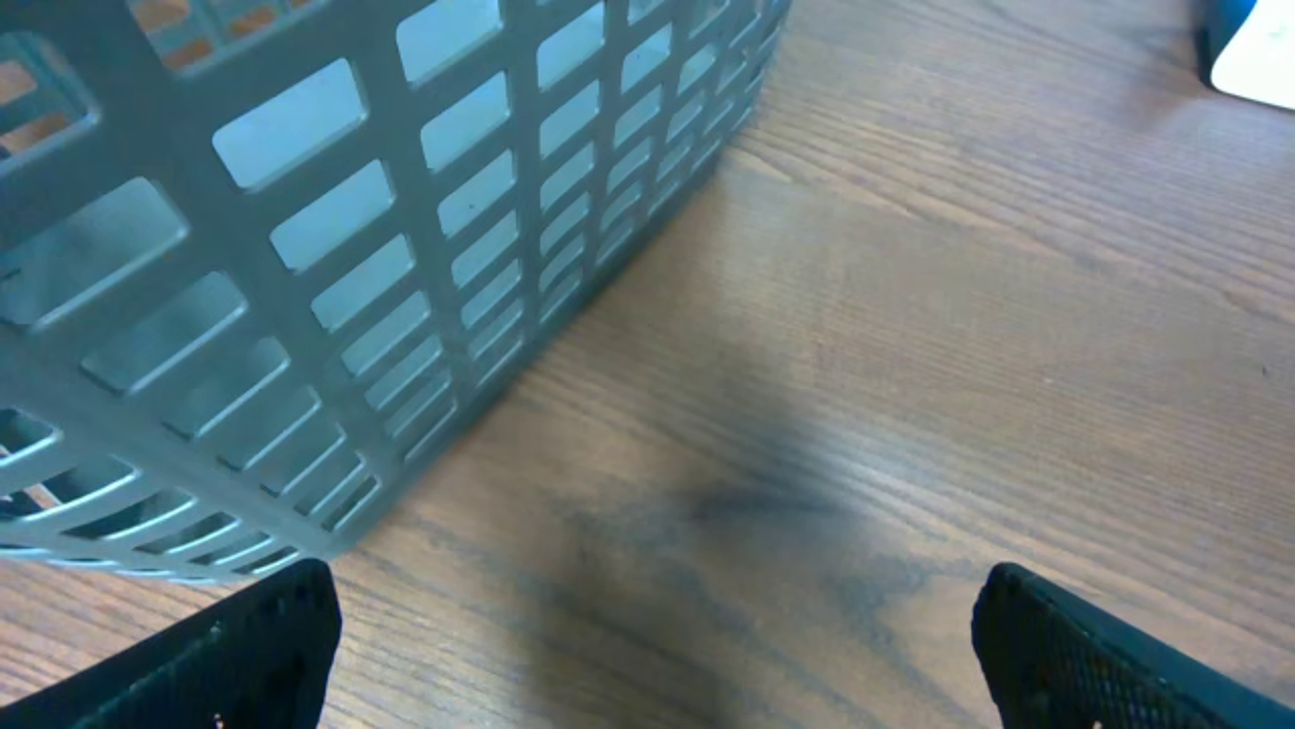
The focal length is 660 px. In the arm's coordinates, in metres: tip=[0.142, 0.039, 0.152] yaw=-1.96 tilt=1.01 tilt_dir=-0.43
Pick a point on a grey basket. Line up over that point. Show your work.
Grey basket: at (308, 169)
Going straight down, the gripper lands at: (616, 696)
Offset right in the image: about -0.061 m
Offset up in the image: about 0.068 m
Image right, in the arm's axes = (cos(yaw), sin(yaw)) = (cos(-1.96), sin(-1.96)) = (-0.379, -0.925)
Image up, in the arm's axes = (-sin(yaw), cos(yaw)) = (0.925, -0.379)
Move = offset right * image right + offset up * image up = -0.061 * (-0.379, -0.925) + 0.068 * (0.925, -0.379) = (0.086, 0.031) m
New position = tip + move = (0.142, 0.039) + (0.086, 0.031) = (0.228, 0.070) m
Distance to move = sqrt(0.086^2 + 0.031^2) = 0.091 m
Lined up before moving (within 0.02 m)? 0.091 >= 0.02, so no
